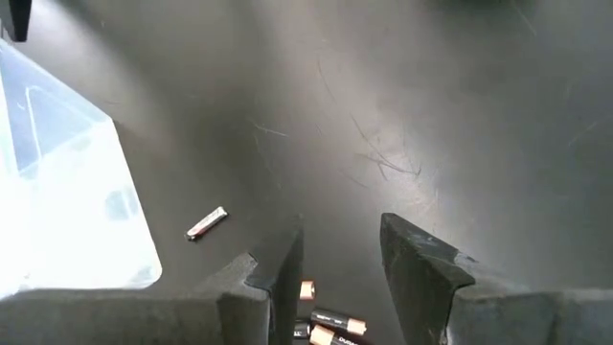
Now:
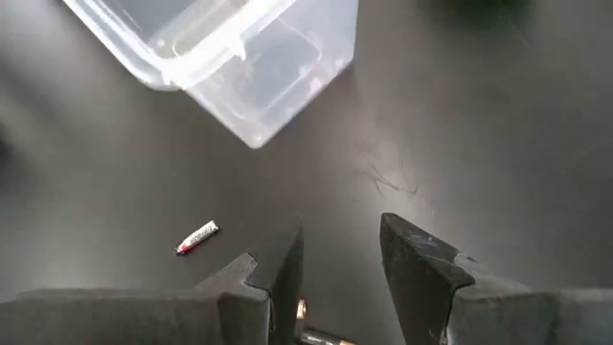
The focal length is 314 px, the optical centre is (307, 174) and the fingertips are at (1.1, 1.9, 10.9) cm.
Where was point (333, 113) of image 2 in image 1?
[335, 97]
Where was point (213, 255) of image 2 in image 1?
[224, 239]
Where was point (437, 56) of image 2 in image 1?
[437, 39]
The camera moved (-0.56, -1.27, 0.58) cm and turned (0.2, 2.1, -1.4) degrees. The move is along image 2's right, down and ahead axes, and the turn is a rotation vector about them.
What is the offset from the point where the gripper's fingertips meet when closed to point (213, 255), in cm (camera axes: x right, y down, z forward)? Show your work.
Same point in image 1: (224, 239)
Lens distortion: small
With the camera's turn undone = (224, 239) rotated by (-0.2, -2.1, 1.4) degrees = (210, 239)
Parallax in y = 239 - 255 = -16 px
Pixels from centre = 239 - 174 = 65 px
Depth = (focal length * move down - pixels from centre * move ahead) / parallax = (314 * (-1.27) - 65 * 0.58) / (-16) = (-398.78 - 37.7) / (-16) = -436.48 / (-16) = 27.3 cm
Right of the camera = (x - centre x) * depth / focal length = (213 - 307) * 27.3 / 314 = -8.2 cm
Down from the camera = (y - centre y) * depth / focal length = (255 - 174) * 27.3 / 314 = 7.0 cm
From the fingertips = (right, down, depth) - fingertips = (-8.2, 7.0, 27.3) - (1.1, 1.9, 10.9) = (-9.3, 5.1, 16.4) cm
Between the fingers? no
